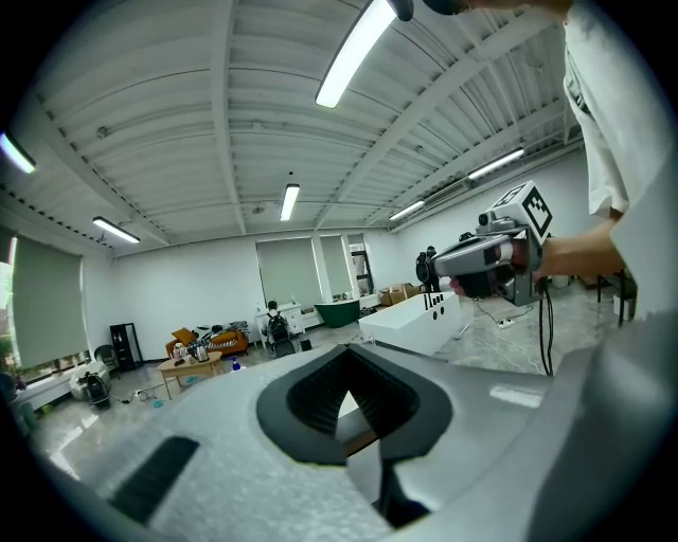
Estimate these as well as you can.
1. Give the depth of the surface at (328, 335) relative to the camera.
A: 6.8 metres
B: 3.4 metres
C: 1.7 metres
B
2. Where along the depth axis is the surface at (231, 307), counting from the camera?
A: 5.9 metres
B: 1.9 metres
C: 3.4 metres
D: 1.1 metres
C
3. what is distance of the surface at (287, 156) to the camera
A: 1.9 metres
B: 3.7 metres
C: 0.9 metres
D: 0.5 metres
A
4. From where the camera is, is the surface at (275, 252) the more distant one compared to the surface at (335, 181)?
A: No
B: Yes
B
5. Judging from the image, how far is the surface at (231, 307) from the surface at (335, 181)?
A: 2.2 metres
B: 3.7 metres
B
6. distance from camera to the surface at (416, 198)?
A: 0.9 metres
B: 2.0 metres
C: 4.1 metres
C
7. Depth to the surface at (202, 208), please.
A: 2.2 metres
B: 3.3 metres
A
